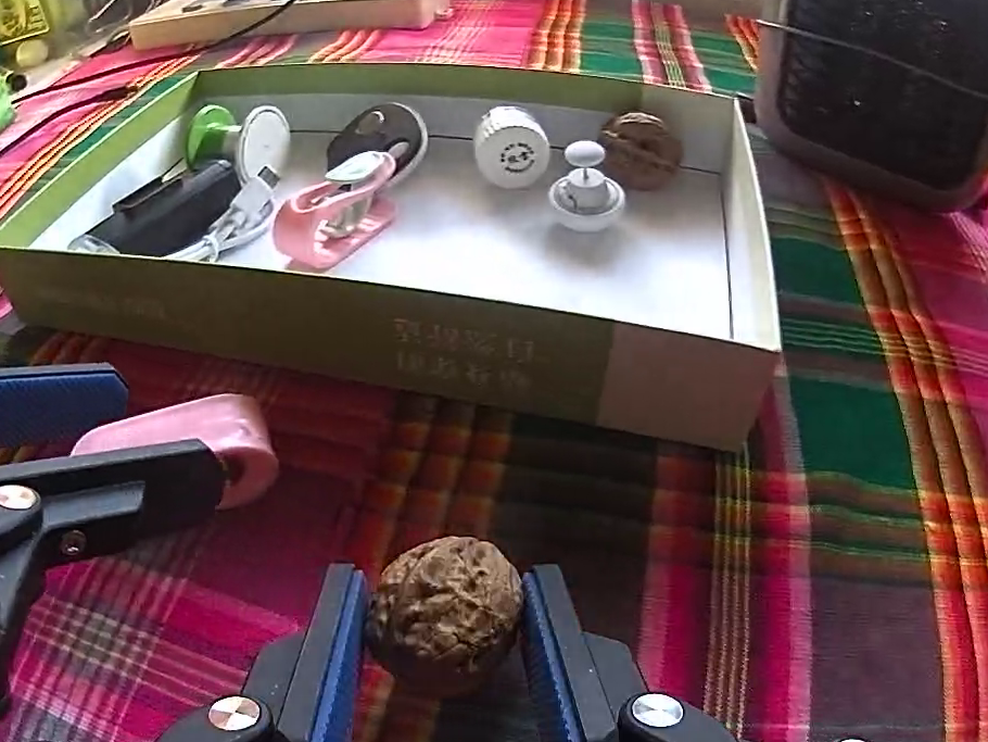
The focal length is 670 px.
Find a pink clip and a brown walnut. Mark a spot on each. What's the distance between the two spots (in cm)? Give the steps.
Pink clip: at (328, 222), depth ≈ 20.5 cm
Brown walnut: at (444, 615), depth ≈ 10.6 cm
Offset in the image plane ≈ 10.1 cm
Depth offset = 20.5 - 10.6 = 9.9 cm
Distance = √(offset in the image plane² + depth offset²) = √(10.1² + 9.9²) = 14.1 cm
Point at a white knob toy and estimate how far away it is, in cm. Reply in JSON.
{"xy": [585, 200], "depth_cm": 20.5}
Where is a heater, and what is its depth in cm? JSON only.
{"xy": [893, 37], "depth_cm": 18.5}
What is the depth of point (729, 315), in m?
0.185
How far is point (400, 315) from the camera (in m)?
0.152
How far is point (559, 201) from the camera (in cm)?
21.0
